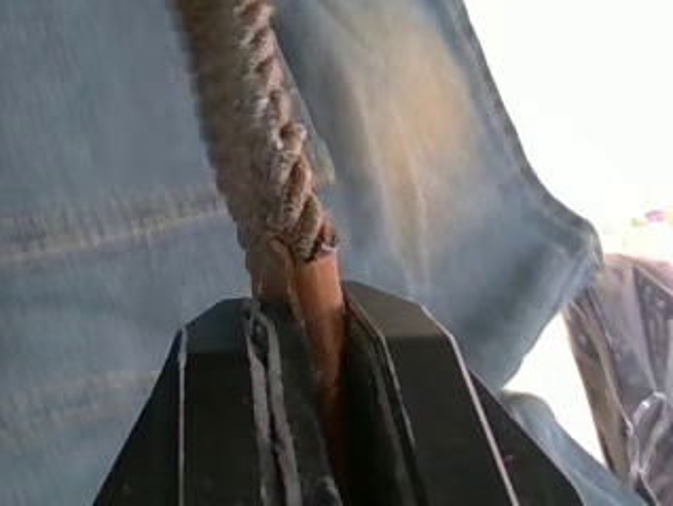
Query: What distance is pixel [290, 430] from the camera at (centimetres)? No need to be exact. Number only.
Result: 7
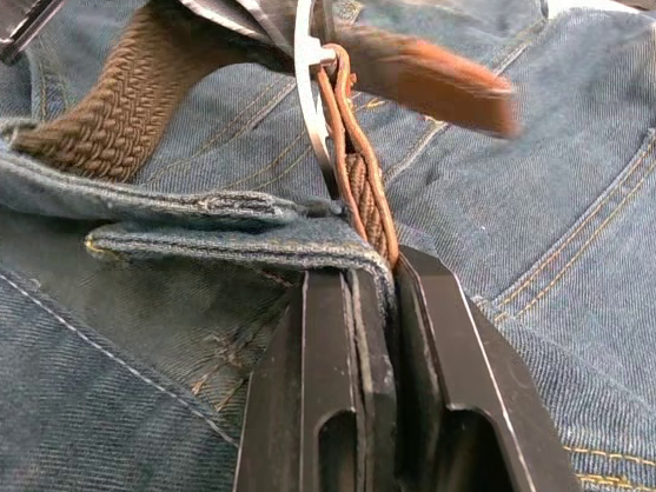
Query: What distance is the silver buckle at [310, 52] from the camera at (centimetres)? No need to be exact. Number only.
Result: 10
